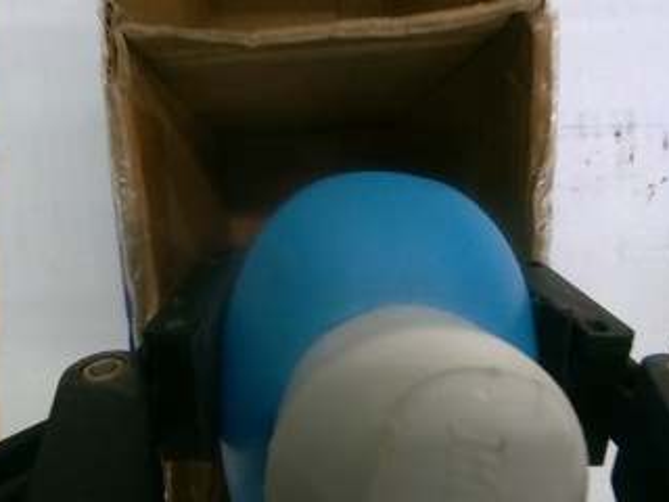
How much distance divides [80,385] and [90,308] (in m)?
0.224

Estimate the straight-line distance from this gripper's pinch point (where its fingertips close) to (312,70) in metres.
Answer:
0.058

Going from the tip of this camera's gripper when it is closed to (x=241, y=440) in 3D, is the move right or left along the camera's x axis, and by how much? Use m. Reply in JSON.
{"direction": "left", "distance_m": 0.022}

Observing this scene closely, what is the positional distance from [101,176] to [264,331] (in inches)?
8.83

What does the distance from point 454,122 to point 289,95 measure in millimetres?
56

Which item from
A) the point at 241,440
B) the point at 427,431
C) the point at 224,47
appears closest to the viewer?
the point at 427,431

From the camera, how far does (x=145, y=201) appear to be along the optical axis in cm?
9.6

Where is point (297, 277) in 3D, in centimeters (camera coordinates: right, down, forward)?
(-0.6, 0.4, 7.5)

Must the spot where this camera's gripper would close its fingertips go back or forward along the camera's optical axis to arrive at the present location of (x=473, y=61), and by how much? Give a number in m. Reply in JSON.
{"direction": "forward", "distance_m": 0.019}

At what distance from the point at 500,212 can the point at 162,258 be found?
8.8 centimetres

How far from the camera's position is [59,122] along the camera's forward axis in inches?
9.84

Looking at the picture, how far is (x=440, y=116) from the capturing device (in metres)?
0.165

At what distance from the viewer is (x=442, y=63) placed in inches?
5.26

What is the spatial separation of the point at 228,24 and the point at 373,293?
0.228m

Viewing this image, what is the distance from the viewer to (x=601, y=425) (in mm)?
76

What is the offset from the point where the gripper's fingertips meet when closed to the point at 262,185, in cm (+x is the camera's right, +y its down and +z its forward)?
(-4.8, -4.5, 14.7)

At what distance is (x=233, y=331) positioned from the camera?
0.259 feet

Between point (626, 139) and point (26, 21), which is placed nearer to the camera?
point (26, 21)

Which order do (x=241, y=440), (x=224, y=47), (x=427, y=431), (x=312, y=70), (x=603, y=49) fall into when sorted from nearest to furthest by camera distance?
1. (x=427, y=431)
2. (x=241, y=440)
3. (x=224, y=47)
4. (x=312, y=70)
5. (x=603, y=49)

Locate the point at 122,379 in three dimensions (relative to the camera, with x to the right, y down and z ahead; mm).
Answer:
(-31, 19, 65)

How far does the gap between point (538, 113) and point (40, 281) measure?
0.884ft

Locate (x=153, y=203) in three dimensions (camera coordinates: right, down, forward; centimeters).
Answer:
(-4.2, -1.1, 10.2)

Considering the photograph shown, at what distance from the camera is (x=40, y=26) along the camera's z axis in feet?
0.806

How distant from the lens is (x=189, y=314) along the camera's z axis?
0.244 ft

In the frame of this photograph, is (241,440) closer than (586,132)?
Yes

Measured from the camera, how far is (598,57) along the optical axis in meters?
0.276

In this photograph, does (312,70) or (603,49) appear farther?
(603,49)
